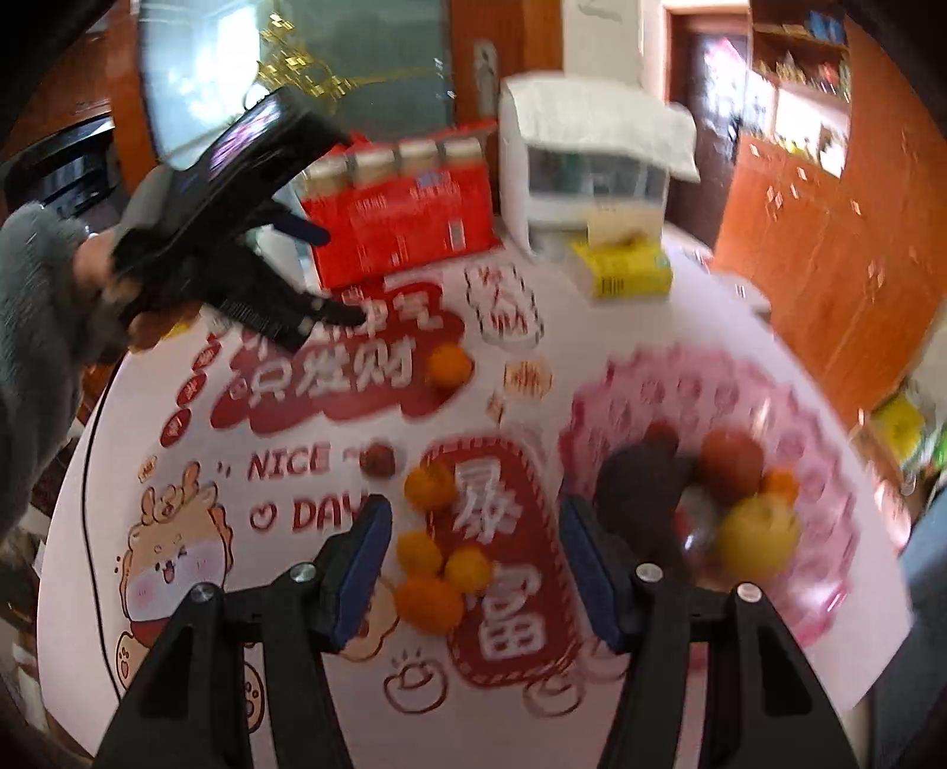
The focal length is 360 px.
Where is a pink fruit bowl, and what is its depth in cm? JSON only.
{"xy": [644, 379], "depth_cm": 28.5}
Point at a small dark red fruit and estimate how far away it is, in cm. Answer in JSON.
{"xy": [378, 459], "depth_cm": 28.0}
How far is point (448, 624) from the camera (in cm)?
19.4
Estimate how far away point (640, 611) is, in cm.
5.9
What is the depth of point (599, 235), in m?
0.424
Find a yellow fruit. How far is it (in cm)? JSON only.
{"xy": [756, 535], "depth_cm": 17.9}
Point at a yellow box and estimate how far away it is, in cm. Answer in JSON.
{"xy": [628, 272], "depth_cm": 42.3}
